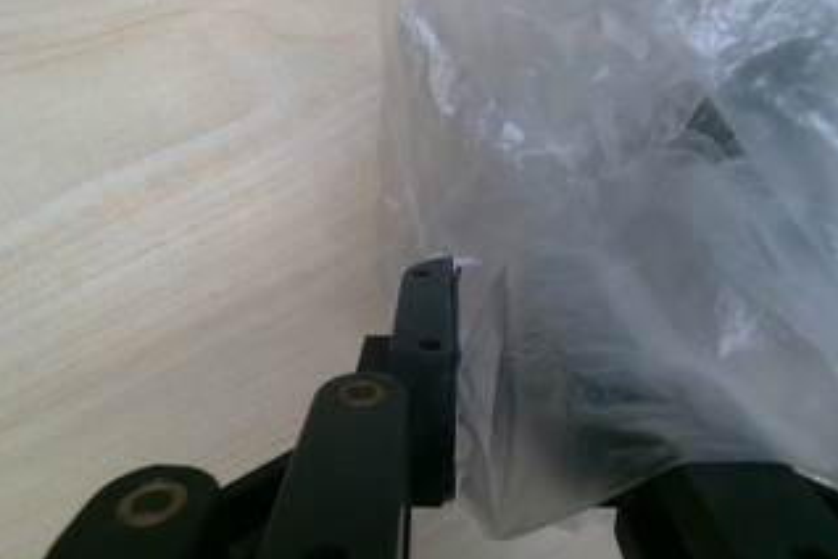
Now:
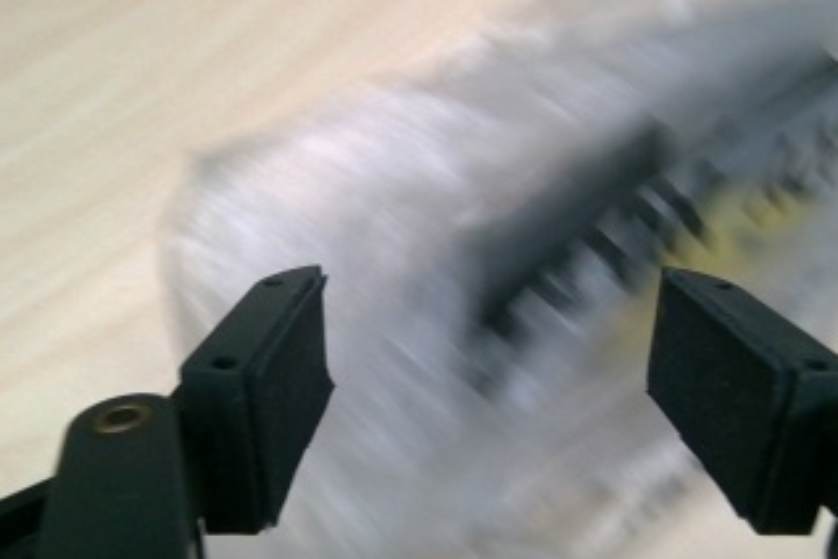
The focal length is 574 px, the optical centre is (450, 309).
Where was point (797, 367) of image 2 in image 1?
on the gripper
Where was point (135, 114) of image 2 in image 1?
out of view
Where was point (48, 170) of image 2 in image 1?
out of view
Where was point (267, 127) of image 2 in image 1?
out of view
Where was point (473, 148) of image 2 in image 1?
out of view
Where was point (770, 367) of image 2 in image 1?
on the gripper
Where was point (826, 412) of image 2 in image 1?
on the gripper
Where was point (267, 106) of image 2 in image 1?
out of view
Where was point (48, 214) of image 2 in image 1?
out of view
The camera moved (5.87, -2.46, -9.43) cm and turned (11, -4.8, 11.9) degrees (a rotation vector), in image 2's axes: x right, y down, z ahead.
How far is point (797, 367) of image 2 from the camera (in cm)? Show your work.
Same point in image 1: it moves with the camera, so can't triangulate
Estimated depth ≈ 7.3 cm
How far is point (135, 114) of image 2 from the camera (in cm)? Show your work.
Same point in image 1: out of view, so can't triangulate
Estimated depth ≈ 26.7 cm
